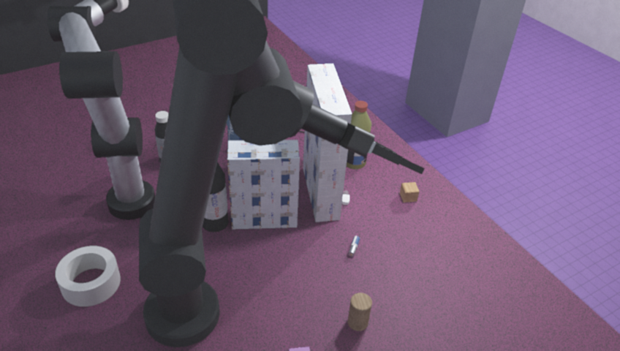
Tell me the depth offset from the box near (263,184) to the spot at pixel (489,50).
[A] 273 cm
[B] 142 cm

[B]

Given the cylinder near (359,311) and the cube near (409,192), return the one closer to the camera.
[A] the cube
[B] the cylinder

[B]

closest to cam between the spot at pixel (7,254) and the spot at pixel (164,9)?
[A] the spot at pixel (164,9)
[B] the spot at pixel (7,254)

[B]

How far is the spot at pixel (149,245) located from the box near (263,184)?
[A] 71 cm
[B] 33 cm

[B]

